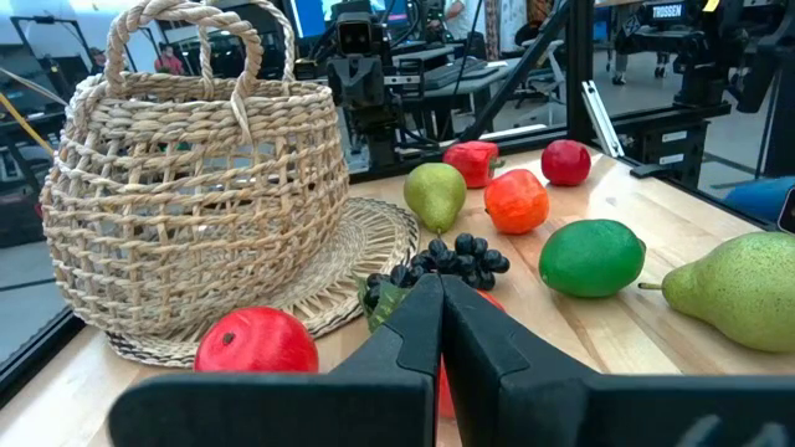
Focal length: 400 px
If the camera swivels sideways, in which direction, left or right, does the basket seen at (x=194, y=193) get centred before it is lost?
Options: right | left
left
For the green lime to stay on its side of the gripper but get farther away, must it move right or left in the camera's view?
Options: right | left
right
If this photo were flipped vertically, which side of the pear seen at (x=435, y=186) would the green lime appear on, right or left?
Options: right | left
right
